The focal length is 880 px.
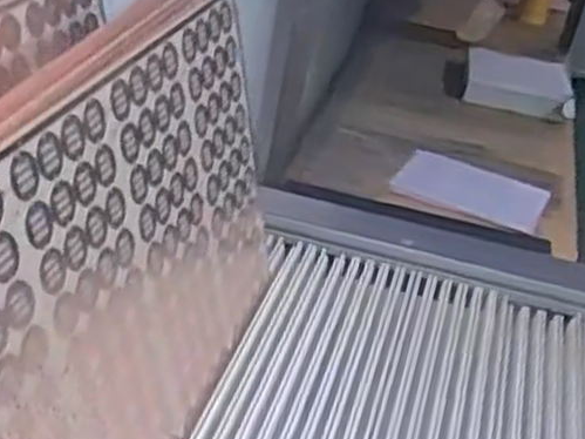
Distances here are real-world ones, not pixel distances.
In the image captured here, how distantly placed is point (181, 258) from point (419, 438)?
24.3cm

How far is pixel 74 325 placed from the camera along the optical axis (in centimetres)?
52.2

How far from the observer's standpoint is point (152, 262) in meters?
0.623

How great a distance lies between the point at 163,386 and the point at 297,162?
118.1 centimetres

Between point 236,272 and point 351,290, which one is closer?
point 236,272

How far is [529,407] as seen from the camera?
760mm

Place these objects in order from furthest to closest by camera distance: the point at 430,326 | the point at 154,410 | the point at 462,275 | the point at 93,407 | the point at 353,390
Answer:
1. the point at 462,275
2. the point at 430,326
3. the point at 353,390
4. the point at 154,410
5. the point at 93,407

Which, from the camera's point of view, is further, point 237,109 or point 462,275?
point 462,275

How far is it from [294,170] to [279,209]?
761mm

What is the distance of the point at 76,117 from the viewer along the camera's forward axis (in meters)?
0.526

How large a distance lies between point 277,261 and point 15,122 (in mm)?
457

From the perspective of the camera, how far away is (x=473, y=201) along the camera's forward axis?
5.740 ft

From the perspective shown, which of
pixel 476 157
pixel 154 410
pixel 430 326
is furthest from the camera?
pixel 476 157

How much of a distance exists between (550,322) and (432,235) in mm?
175

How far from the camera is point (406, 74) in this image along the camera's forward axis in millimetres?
2333

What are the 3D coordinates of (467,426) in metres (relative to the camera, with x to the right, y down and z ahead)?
(0.145, 0.172, 0.733)

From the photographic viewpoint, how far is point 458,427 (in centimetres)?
73.1

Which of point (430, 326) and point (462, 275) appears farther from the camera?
point (462, 275)

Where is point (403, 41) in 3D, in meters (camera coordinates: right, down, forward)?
(0.296, -0.473, 2.479)

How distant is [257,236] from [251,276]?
3.8cm

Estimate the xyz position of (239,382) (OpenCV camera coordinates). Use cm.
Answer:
(-4.4, 13.6, 72.9)

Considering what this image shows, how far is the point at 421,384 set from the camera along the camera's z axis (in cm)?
77.2

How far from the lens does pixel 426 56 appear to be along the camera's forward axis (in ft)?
7.931
